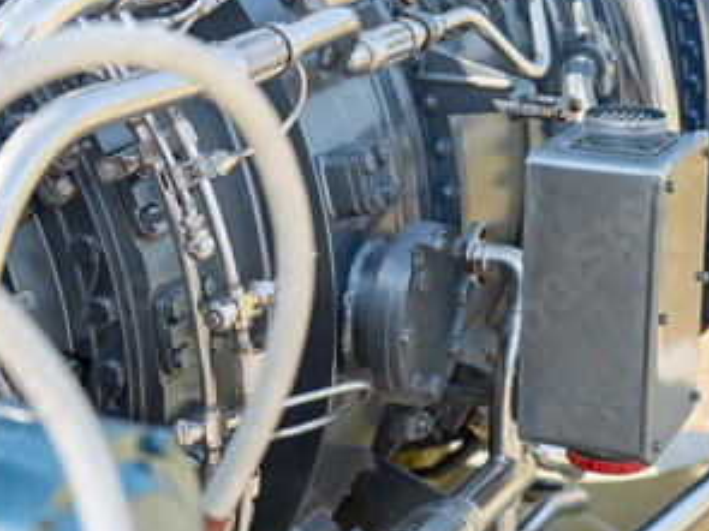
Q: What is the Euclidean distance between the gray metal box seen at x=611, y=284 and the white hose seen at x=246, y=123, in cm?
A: 58.3cm.
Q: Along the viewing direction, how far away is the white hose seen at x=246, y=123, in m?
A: 1.346m.
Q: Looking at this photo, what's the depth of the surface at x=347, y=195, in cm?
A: 192.8cm.
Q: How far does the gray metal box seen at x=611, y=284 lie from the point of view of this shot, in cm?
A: 185.6cm.
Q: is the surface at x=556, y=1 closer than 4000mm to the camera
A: Yes.
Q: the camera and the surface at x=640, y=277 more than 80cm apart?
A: Yes.
